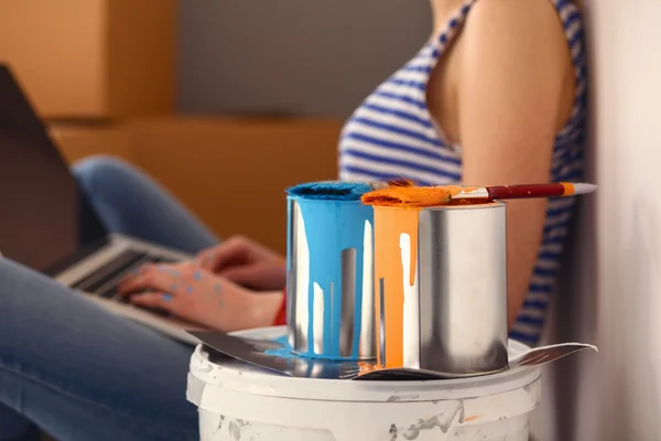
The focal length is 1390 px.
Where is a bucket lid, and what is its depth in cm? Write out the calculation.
Pixel: (346, 389)
Endpoints: (191, 373), (531, 383)
Size in the image = √((531 - 191)² + (383 - 373)²) = 340 px
Physical size ≈ 25.4 cm
Distance from the camera = focal length · physical size / size in the image = 1390 · 25.4 / 340 = 103.8 cm
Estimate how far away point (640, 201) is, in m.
1.16
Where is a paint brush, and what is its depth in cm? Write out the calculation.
Pixel: (469, 193)
Endpoints: (361, 197), (595, 189)
Size in the image = √((595 - 361)² + (197 - 189)²) = 234 px
Physical size ≈ 17.6 cm
Distance from the camera = focal length · physical size / size in the image = 1390 · 17.6 / 234 = 104.5 cm
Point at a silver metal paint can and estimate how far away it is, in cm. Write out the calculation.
Pixel: (443, 288)
Endpoints: (439, 206), (447, 372)
Size in the image = √((447 - 439)² + (372 - 206)²) = 166 px
Physical size ≈ 12.3 cm
Distance from the camera = focal length · physical size / size in the image = 1390 · 12.3 / 166 = 103.0 cm
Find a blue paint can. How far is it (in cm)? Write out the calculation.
Pixel: (329, 272)
Endpoints: (327, 182), (334, 358)
Size in the image = √((334 - 327)² + (358 - 182)²) = 176 px
Physical size ≈ 14.1 cm
Distance from the camera = focal length · physical size / size in the image = 1390 · 14.1 / 176 = 111.4 cm
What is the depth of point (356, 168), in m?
1.59
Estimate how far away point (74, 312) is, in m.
1.39
